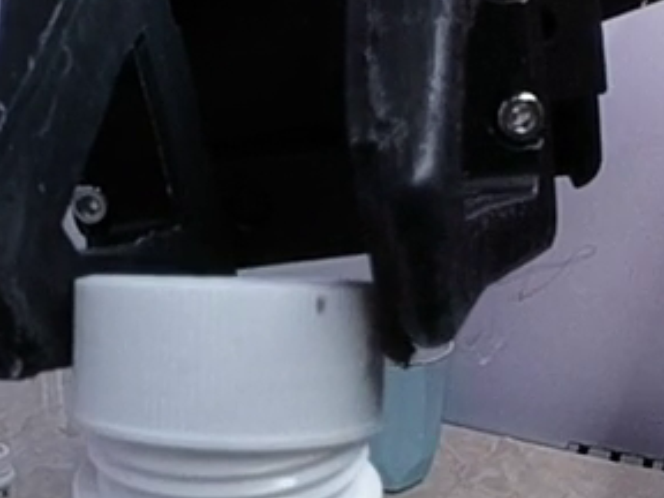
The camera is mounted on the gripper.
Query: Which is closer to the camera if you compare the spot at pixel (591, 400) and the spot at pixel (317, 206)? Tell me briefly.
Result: The spot at pixel (317, 206), I think.
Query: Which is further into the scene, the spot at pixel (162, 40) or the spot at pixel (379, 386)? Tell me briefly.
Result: the spot at pixel (162, 40)
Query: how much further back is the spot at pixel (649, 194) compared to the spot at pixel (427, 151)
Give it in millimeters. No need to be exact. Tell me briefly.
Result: Roughly 592 mm farther from the camera.
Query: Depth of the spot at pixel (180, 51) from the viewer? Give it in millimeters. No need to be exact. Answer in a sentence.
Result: The camera is 120 mm from the spot at pixel (180, 51).
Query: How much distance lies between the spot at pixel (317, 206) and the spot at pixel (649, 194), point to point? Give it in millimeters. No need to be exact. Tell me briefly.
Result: About 583 mm, straight-line.
